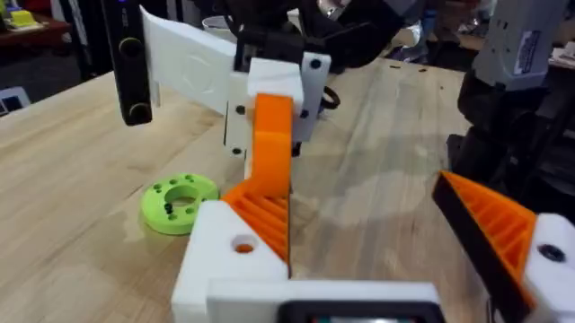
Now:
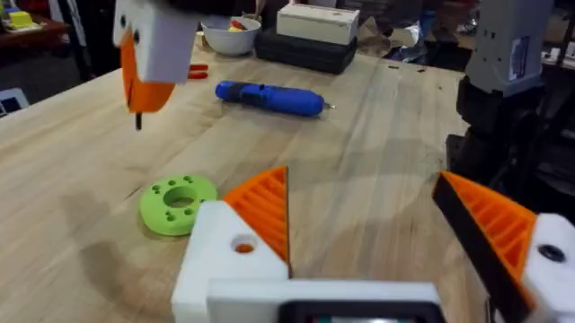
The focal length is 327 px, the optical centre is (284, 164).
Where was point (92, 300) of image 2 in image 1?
[94, 298]
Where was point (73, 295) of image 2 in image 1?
[75, 293]
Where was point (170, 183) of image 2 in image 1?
[171, 182]
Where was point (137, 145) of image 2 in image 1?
[139, 144]
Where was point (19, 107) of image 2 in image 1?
[20, 106]
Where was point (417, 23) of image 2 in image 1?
[418, 23]
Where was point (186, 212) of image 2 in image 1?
[187, 211]
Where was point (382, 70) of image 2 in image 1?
[383, 70]
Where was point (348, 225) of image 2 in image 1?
[348, 225]
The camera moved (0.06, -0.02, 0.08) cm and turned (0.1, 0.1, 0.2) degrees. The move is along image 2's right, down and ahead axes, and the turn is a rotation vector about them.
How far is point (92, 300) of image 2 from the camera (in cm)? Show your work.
Same point in image 1: (94, 298)
Lens distortion: small
With the camera's turn undone = (94, 298) rotated by (-0.1, -0.1, -0.2) degrees = (94, 299)
Shift in x = 94 − 92 = 2 px, too small to triangulate
Depth by eye ≈ 29.5 cm
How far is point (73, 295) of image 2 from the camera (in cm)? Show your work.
Same point in image 1: (75, 293)
Lens distortion: small
With the camera's turn undone = (75, 293) rotated by (-0.1, -0.1, -0.2) degrees = (75, 295)
Shift in x = 75 − 73 = 2 px, too small to triangulate
Depth by eye ≈ 29.7 cm
